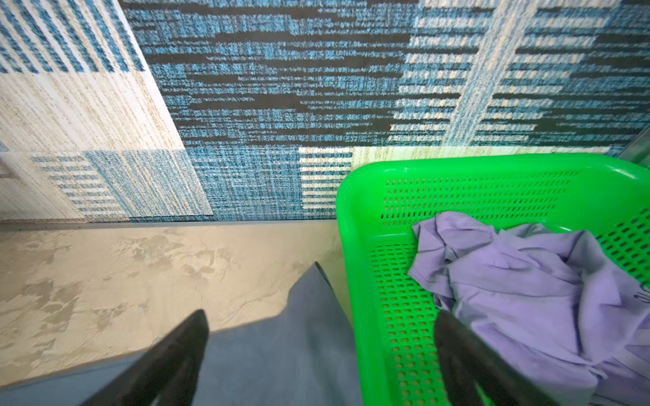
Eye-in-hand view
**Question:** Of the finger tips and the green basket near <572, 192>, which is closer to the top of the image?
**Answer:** The green basket near <572, 192> is closer to the top edge than the finger tips.

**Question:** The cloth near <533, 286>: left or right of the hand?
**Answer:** I'd say right.

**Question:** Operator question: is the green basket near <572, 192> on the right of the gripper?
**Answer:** yes

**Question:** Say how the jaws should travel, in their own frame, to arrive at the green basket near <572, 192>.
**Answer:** You'd move 32.9 cm to the right, 3.6 cm down and 20.3 cm forward.

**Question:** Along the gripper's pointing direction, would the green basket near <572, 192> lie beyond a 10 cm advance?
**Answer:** yes

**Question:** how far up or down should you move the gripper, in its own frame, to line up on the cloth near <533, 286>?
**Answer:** The TCP, moving up or down in the gripper frame to center on the cloth near <533, 286>, needs to go 8.7 cm down.

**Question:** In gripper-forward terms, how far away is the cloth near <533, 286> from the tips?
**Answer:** About 10.3 cm.

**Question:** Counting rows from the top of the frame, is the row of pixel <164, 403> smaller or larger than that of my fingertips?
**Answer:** The row number is larger for pixel <164, 403>.

